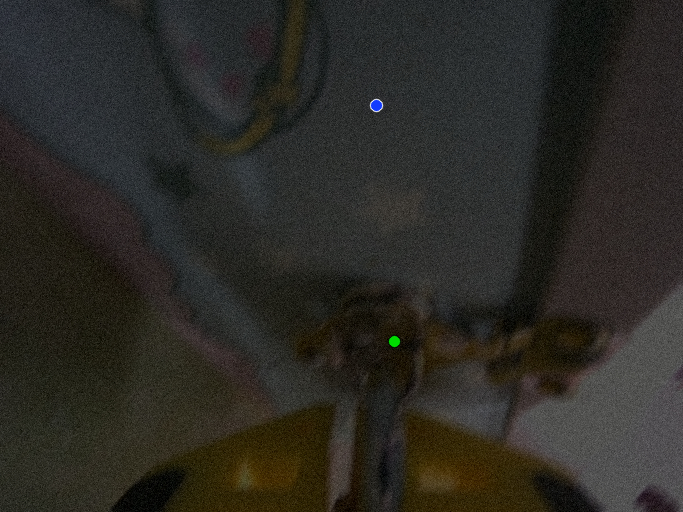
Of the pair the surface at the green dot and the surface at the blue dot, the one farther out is the surface at the green dot.
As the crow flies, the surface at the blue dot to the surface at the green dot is 4.0 cm.
